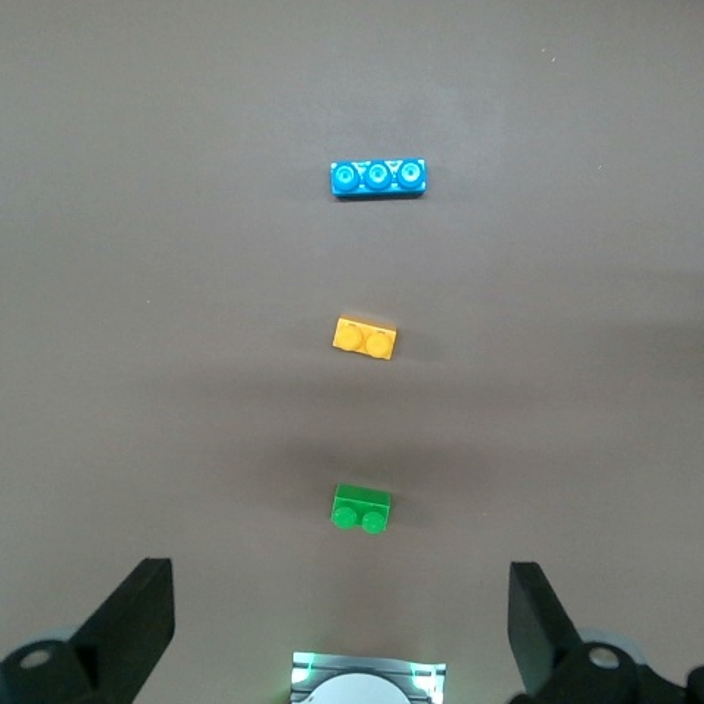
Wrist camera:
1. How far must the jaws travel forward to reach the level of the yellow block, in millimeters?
438mm
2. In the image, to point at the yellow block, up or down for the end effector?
Up
